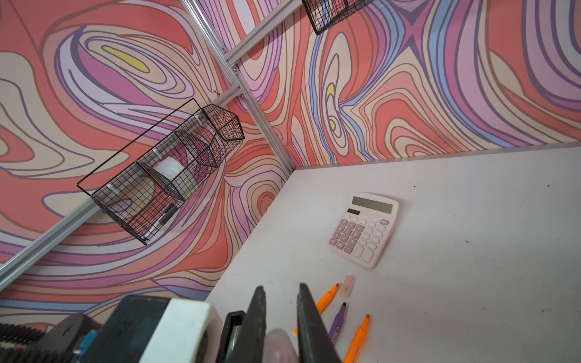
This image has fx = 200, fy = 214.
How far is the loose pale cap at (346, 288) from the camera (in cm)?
36.5
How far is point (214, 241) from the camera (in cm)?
68.8
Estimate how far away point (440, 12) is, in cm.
38.0
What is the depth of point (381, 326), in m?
0.324
